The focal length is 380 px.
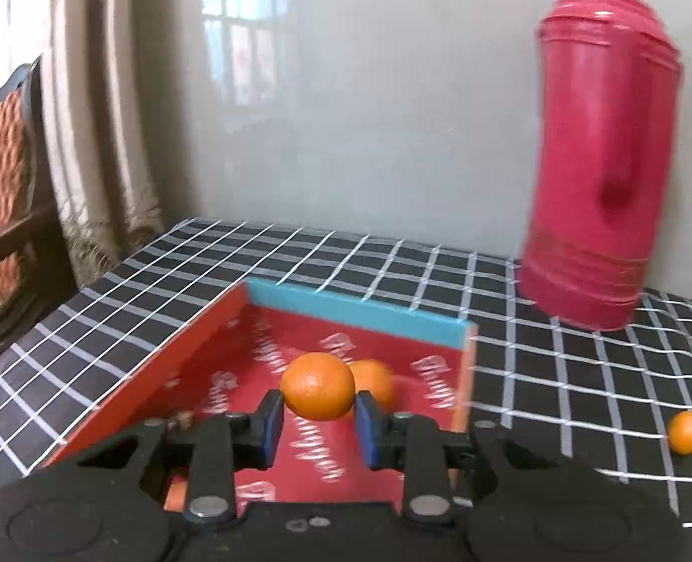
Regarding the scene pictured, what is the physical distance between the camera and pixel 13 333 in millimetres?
486

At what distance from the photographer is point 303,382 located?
133mm

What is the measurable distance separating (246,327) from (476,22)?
432 mm

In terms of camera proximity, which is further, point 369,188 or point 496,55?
point 369,188

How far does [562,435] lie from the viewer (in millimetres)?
209

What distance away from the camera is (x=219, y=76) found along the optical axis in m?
0.489

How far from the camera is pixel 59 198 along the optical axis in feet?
1.593

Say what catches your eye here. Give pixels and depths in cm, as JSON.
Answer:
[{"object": "red box", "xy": [208, 350], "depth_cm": 23.2}, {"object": "small orange", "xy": [317, 385], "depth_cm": 13.2}]

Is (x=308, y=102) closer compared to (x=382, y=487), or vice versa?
(x=382, y=487)

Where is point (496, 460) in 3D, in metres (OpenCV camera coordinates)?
(0.034, 0.039, 0.071)

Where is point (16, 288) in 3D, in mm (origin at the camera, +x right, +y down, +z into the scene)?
(-644, -2, 525)

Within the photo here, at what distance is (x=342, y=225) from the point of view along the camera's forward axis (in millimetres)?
529

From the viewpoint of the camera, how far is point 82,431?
0.443 ft

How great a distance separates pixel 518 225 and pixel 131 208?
0.576 m

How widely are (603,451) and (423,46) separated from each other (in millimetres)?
457

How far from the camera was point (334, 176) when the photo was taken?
50.4 centimetres

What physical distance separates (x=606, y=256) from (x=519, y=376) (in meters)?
0.150

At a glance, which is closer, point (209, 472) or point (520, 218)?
point (209, 472)
